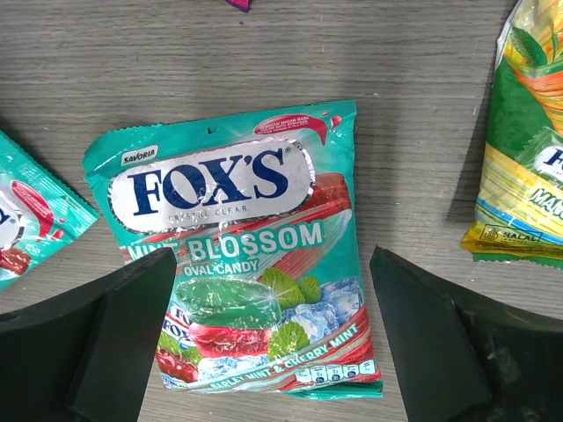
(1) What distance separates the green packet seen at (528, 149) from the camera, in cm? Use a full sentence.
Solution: The estimated depth of the green packet seen at (528, 149) from the camera is 13.3 centimetres.
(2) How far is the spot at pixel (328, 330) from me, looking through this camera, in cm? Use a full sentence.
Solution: The spot at pixel (328, 330) sits 16.4 centimetres from the camera.
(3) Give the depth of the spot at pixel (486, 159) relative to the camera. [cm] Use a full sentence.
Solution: In camera coordinates, the spot at pixel (486, 159) has a depth of 14.5 centimetres.
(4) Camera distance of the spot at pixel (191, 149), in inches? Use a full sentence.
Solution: In camera coordinates, the spot at pixel (191, 149) has a depth of 6.2 inches.
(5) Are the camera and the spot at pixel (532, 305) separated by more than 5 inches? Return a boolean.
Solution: True
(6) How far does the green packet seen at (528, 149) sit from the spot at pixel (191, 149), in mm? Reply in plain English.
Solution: Straight-line distance, the spot at pixel (191, 149) to the green packet seen at (528, 149): 139 millimetres.
